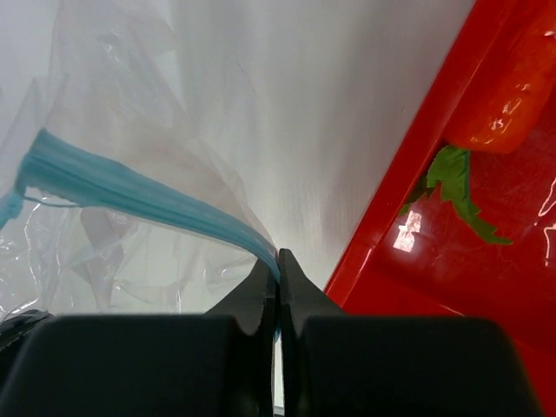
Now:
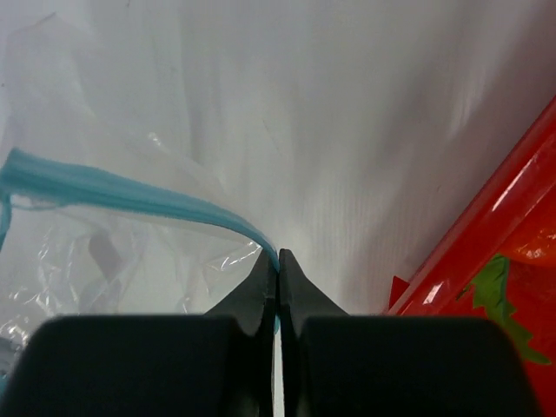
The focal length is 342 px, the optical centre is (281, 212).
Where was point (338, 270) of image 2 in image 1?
[318, 206]
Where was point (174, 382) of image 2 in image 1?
on the gripper
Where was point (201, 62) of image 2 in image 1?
[173, 15]
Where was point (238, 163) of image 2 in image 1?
[215, 111]
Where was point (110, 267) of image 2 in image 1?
[92, 240]
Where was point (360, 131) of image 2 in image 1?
[327, 63]
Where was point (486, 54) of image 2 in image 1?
out of view
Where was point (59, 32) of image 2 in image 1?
out of view
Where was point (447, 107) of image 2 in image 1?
[401, 30]
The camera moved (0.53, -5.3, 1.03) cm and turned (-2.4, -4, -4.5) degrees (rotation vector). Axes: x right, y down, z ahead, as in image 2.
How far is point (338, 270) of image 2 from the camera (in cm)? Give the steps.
Match in image 1: (318, 206)
Lens distortion: small
Corrected for the turn = (318, 206) rotated by (2.4, 4, 4.5) degrees = (343, 195)
Shift in y = 195 − 270 = -75 px
Pixels from centre = 195 − 212 = -17 px
Depth = (focal length × move down − pixels from centre × move ahead) / shift = (342 × (-5.3) − (-17) × 1.03) / (-75) = (-1812.6 − (-17.51)) / (-75) = -1795.09 / (-75) = 23.9 cm
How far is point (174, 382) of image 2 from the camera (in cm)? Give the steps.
Match in image 1: it moves with the camera, so can't triangulate
Estimated depth ≈ 3.0 cm
